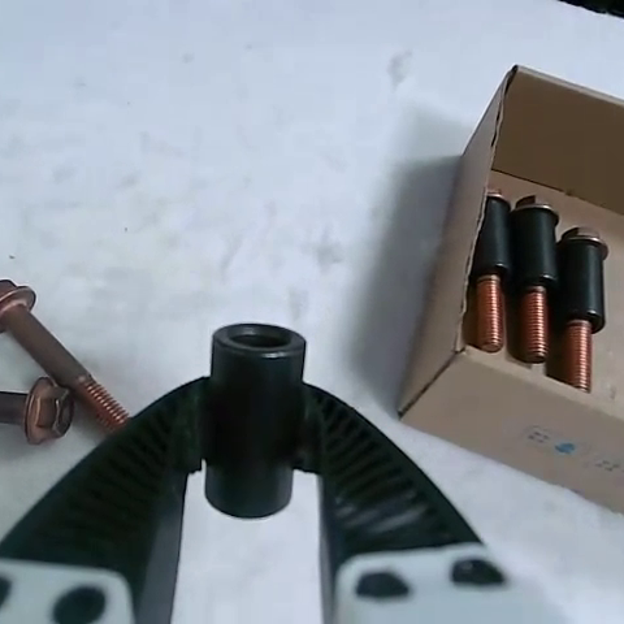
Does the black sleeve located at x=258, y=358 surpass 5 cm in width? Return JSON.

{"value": false}

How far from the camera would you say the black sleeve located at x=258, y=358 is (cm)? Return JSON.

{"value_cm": 11.6}

